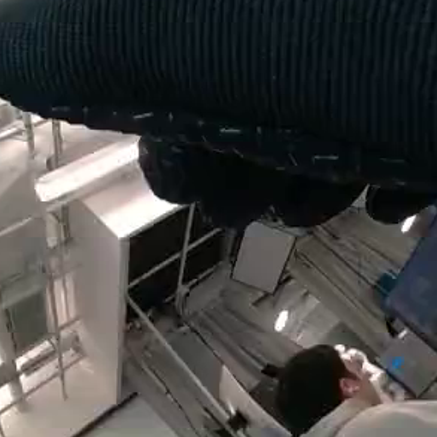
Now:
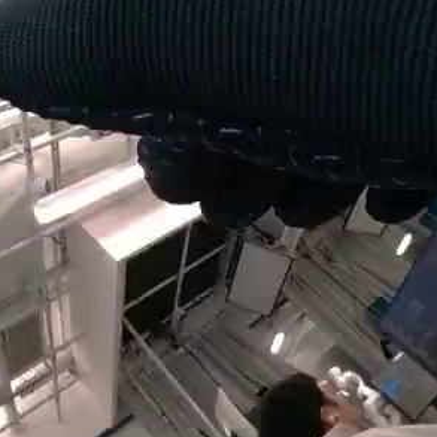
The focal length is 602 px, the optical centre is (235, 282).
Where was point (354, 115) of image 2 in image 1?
on the gripper
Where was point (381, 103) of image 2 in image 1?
on the gripper
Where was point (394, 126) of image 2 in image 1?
on the gripper
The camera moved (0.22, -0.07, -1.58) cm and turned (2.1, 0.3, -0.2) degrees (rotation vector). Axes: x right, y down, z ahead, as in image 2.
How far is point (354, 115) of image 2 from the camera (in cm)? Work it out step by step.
Same point in image 1: it moves with the camera, so can't triangulate
Estimated depth ~ 6.6 cm
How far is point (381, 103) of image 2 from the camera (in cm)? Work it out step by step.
Same point in image 1: it moves with the camera, so can't triangulate
Estimated depth ~ 6.4 cm
